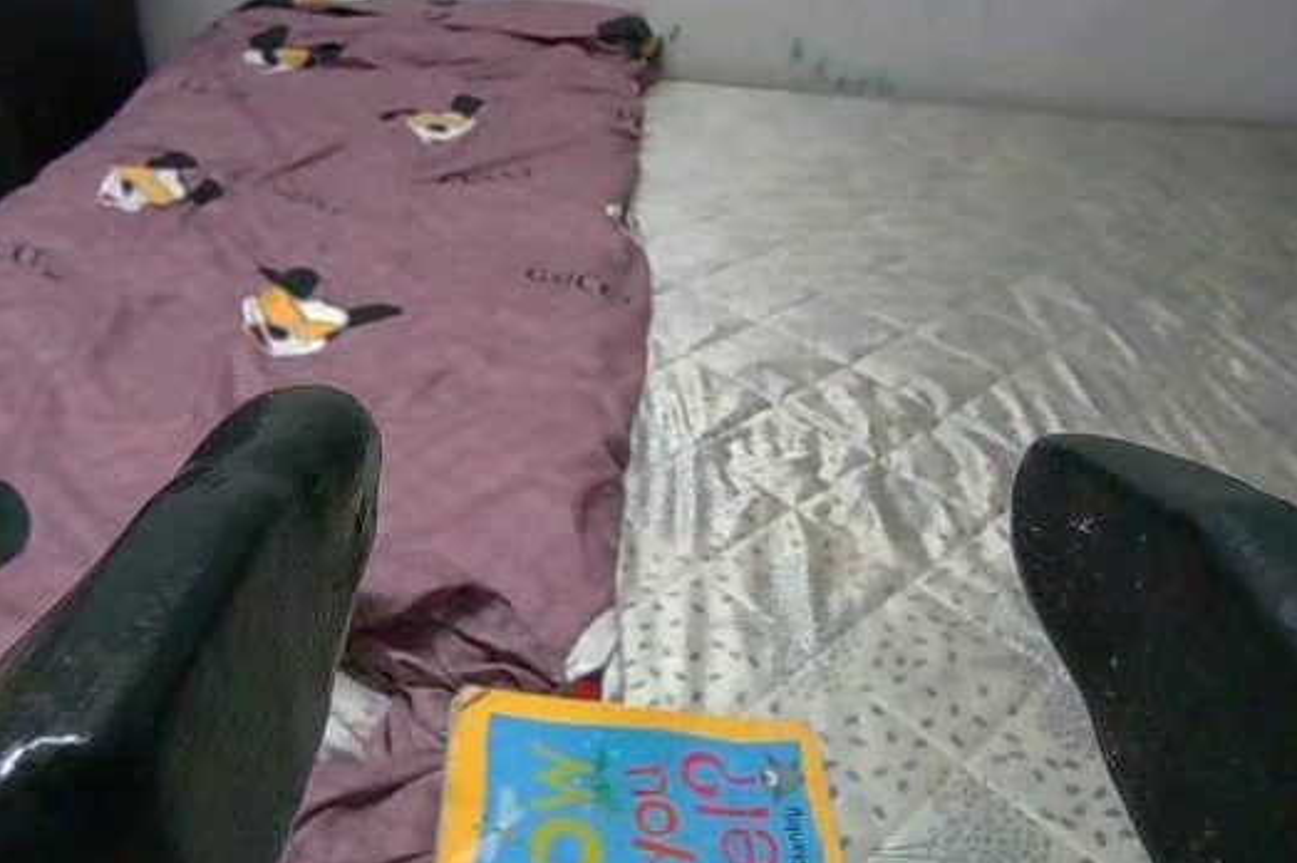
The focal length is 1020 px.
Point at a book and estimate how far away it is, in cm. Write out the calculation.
Position in the image: (621, 846)
Edges: (440, 839), (836, 839)
Size in the image = 836 - 440 = 396 px
Physical size ≈ 18.3 cm
Depth = focal length * physical size / size in the image = 1020 * 18.3 / 396 = 47.1 cm
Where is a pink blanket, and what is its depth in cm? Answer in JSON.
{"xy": [368, 202], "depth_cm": 98.6}
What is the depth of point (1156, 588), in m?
0.078
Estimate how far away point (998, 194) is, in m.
1.205
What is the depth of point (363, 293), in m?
0.842
